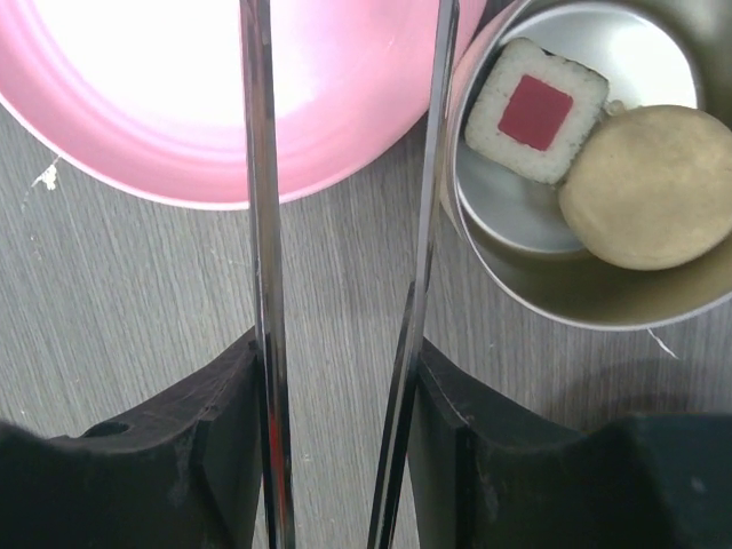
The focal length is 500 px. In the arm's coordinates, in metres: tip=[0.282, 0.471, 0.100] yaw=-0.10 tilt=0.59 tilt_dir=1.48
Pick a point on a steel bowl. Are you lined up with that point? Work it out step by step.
Steel bowl: pixel (598, 308)
Spot straight below the gripper: (339, 269)
Gap right in the picture ≈ 0.091 m
Gap up in the picture ≈ 0.002 m
Picture right, in the arm's axes = (cos(yaw), sin(yaw)) = (cos(-0.10), sin(-0.10)) = (0.995, -0.100)
Picture up, in the arm's axes = (-sin(yaw), cos(yaw)) = (0.100, 0.995)
Move = gap right × picture right + gap up × picture up = 0.091 × (0.995, -0.100) + 0.002 × (0.100, 0.995) = (0.091, -0.007) m
Goal = tip + move = (0.282, 0.471) + (0.091, -0.007) = (0.373, 0.464) m
Length of the move = √(0.091² + (-0.007)²) = 0.091 m
Lined up (within 0.02 m)? 0.091 ≥ 0.02, so no
